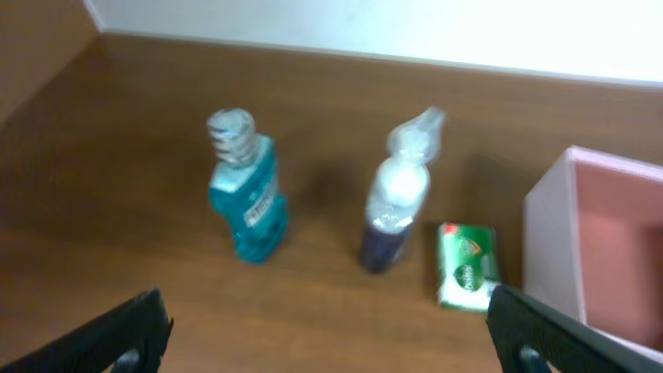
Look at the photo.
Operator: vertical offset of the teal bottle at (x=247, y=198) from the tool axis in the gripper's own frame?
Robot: 0.057 meters down
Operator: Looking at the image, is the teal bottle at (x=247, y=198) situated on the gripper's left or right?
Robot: left
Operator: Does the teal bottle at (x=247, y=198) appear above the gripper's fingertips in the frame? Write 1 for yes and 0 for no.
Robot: 1
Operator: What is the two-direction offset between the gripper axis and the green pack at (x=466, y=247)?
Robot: 0.138 meters right / 0.136 meters down
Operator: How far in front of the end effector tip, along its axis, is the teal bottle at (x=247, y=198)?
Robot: about 0.173 meters
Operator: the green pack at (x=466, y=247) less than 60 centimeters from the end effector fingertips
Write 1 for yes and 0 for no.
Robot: 1
